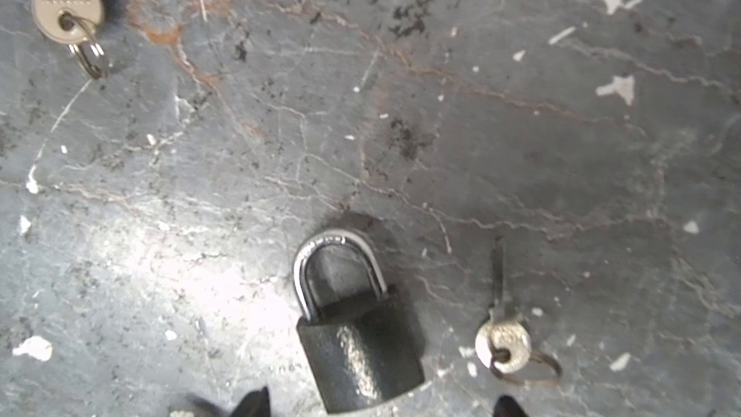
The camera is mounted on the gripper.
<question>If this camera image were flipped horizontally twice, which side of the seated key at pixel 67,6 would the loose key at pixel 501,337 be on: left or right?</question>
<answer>Right</answer>
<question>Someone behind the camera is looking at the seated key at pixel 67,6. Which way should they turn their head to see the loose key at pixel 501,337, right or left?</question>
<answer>Right</answer>
